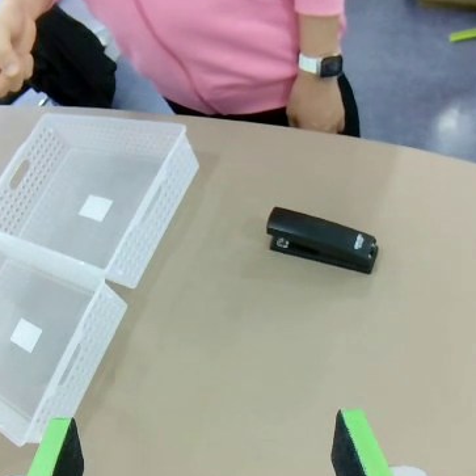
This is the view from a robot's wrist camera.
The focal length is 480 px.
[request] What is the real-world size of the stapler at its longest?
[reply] 11.6 cm
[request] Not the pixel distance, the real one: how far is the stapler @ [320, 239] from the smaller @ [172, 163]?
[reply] 20.9 cm
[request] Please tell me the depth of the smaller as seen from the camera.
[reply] 56.3 cm
